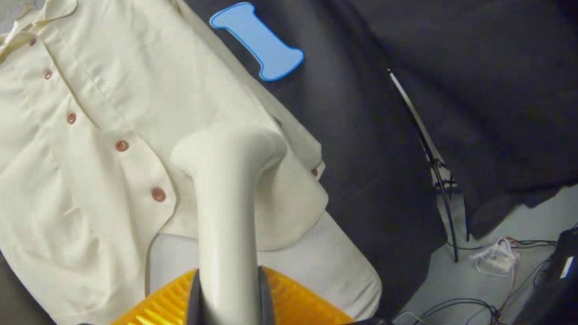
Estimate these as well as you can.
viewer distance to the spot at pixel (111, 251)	20.4 cm
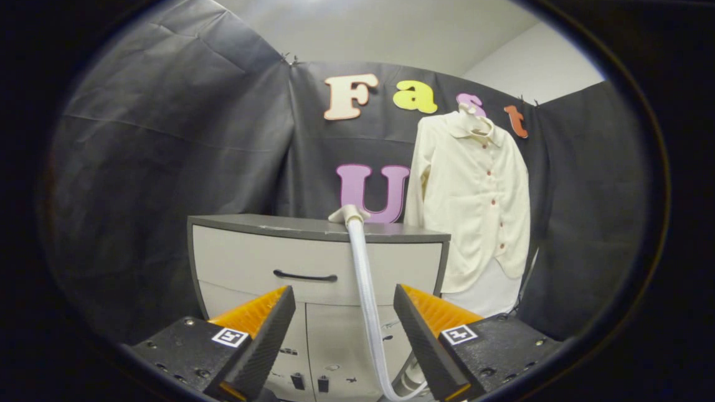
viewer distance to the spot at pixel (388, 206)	86.1 cm
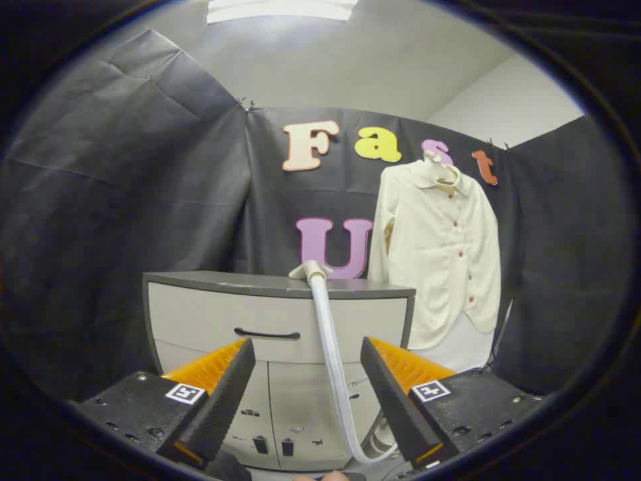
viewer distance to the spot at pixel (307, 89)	178.5 cm
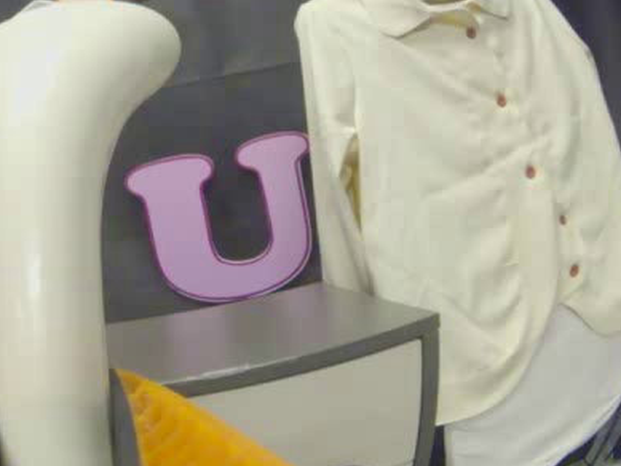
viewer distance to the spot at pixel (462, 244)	57.5 cm
